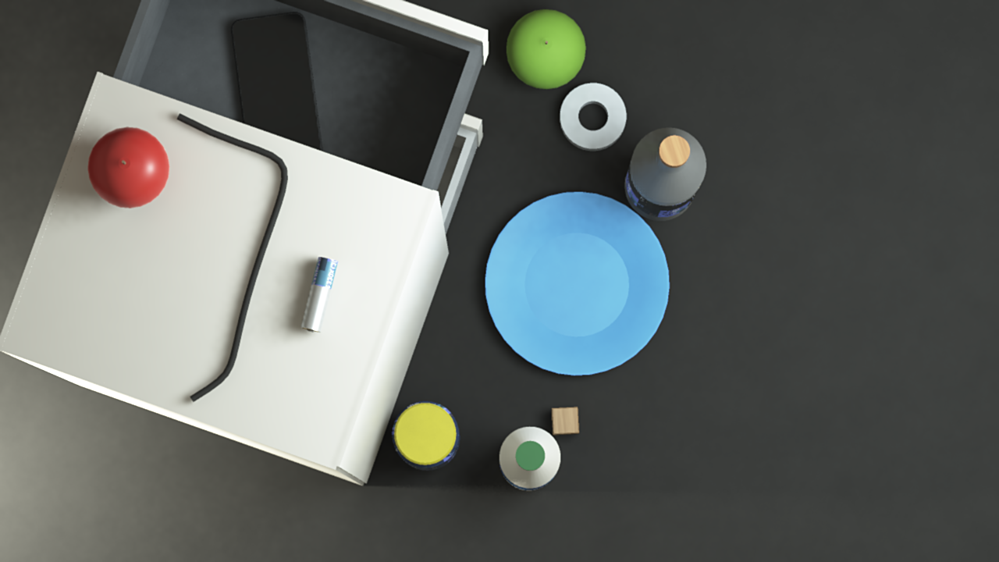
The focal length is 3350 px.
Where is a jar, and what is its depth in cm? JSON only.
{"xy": [426, 435], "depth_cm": 343.5}
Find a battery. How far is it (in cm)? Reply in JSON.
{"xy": [319, 294], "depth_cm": 296.0}
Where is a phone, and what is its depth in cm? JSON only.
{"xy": [277, 76], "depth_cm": 313.0}
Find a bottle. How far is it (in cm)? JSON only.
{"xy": [665, 173], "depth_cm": 334.0}
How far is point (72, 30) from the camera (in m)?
3.592
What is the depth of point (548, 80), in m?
3.528
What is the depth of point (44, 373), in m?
3.561
